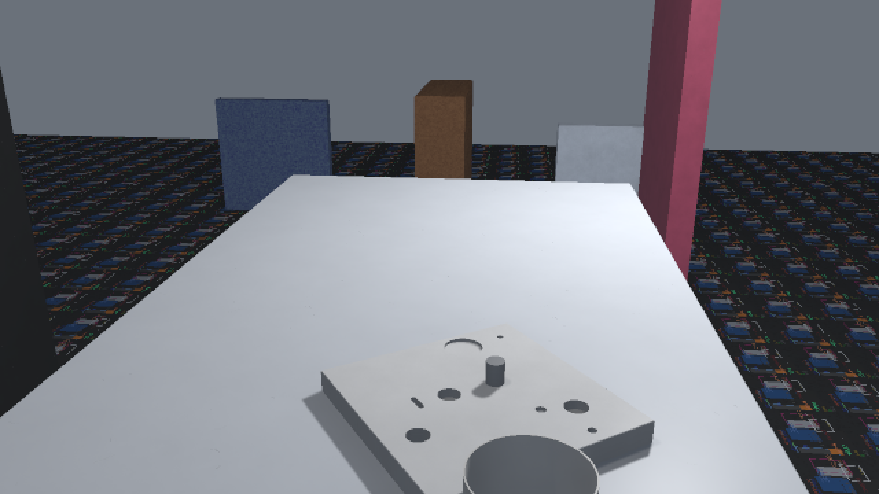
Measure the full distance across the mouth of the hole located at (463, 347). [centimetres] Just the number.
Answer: 3.6
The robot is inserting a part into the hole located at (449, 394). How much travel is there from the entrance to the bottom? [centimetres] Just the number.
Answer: 0.8
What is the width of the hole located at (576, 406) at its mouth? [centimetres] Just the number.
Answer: 2.0
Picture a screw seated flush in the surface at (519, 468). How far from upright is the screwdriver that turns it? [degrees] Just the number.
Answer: 88
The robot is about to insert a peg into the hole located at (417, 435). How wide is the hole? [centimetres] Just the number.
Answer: 1.9
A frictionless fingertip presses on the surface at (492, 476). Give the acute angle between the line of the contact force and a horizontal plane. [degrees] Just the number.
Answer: 2
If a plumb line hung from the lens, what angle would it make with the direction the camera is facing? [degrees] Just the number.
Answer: 71
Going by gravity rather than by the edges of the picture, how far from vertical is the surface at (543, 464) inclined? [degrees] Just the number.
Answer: 1
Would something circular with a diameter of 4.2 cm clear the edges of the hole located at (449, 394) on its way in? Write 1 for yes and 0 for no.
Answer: 0
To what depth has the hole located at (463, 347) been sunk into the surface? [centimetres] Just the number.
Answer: 0.3
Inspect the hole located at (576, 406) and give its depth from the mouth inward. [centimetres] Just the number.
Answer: 0.8
